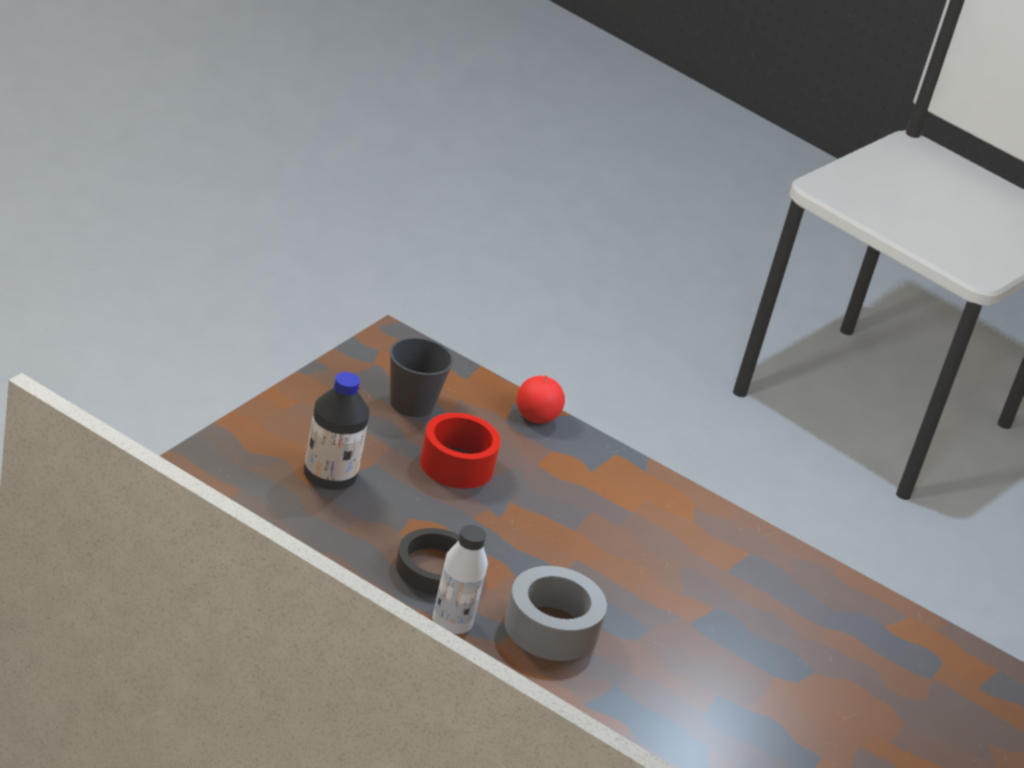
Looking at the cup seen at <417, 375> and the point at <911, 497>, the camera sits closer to the cup seen at <417, 375>.
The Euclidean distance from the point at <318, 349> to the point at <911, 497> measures 112 cm.
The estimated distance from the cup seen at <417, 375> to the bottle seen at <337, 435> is 19 cm.
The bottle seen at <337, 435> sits 269 cm from the camera.
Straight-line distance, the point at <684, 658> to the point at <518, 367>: 160 cm.
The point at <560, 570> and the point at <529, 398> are 35 cm apart.
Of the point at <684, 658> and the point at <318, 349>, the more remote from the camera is the point at <318, 349>.
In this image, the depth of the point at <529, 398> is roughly 291 cm.
